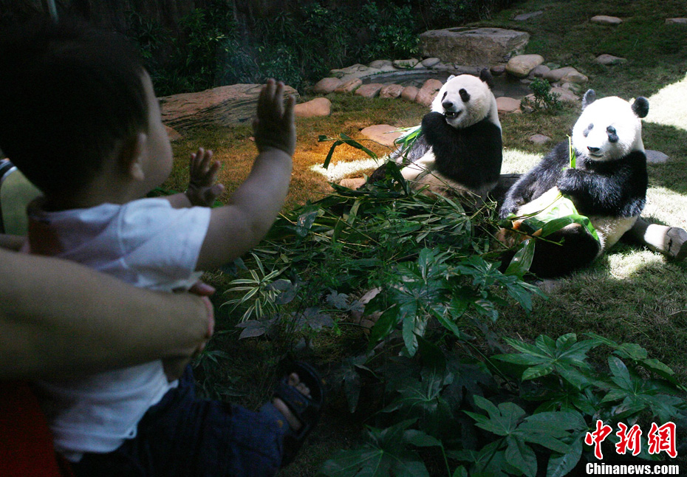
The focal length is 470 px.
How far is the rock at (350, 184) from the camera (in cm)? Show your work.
Endpoints: (338, 183), (365, 181)
True size ≈ 21.3 cm
Apparent size = √((365 - 338)² + (183 - 181)²) = 27 px
Distance = focal length · true size / apparent size = 470 · 21.3 / 27 = 370.8 cm
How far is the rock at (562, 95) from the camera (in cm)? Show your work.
Endpoints: (549, 90), (578, 100)
True size ≈ 35.1 cm
Apparent size = √((578 - 549)² + (100 - 90)²) = 31 px
Distance = focal length · true size / apparent size = 470 · 35.1 / 31 = 532.2 cm
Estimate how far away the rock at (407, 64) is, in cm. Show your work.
Endpoints: (392, 65), (419, 62)
True size ≈ 39.7 cm
Apparent size = √((419 - 392)² + (65 - 62)²) = 27 px
Distance = focal length · true size / apparent size = 470 · 39.7 / 27 = 691.1 cm
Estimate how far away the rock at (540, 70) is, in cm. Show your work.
Endpoints: (528, 77), (550, 69)
True size ≈ 31.5 cm
Apparent size = √((550 - 528)² + (77 - 69)²) = 23 px
Distance = focal length · true size / apparent size = 470 · 31.5 / 23 = 643.7 cm
